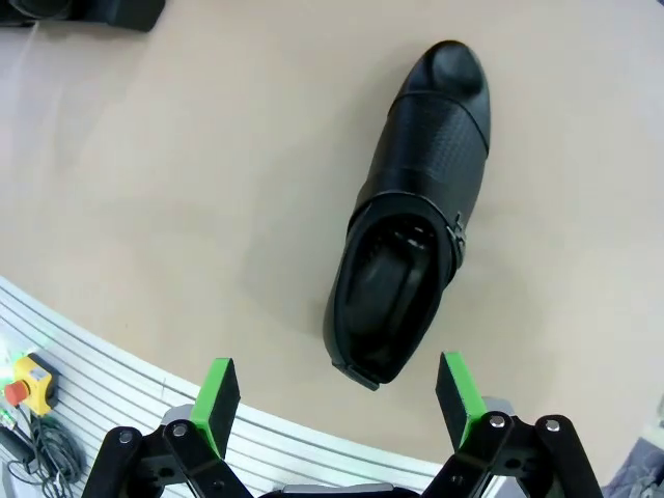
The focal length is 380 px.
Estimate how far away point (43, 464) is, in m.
0.502
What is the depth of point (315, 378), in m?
0.331
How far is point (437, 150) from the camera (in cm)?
24.1
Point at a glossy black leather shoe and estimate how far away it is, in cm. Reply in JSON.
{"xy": [418, 194], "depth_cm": 21.5}
